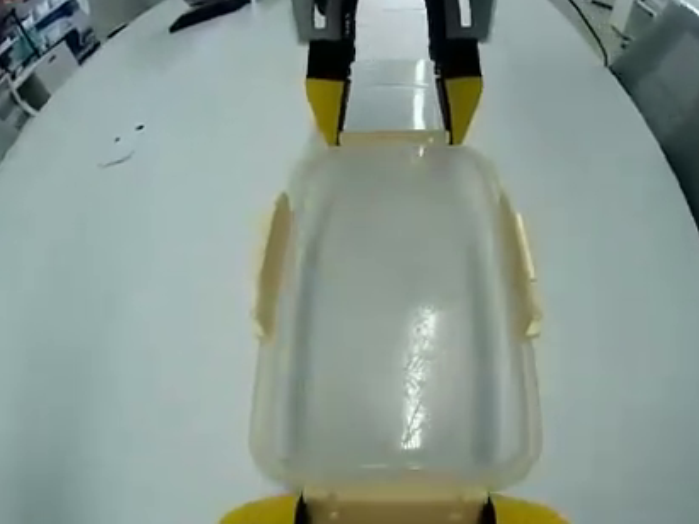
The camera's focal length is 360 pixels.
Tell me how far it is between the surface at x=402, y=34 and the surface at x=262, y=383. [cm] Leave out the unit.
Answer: 43.2
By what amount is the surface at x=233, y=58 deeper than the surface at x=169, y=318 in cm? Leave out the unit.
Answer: 19.5
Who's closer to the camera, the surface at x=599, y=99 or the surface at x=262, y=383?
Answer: surface at x=262, y=383
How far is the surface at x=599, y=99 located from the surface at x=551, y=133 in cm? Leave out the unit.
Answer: 12.7
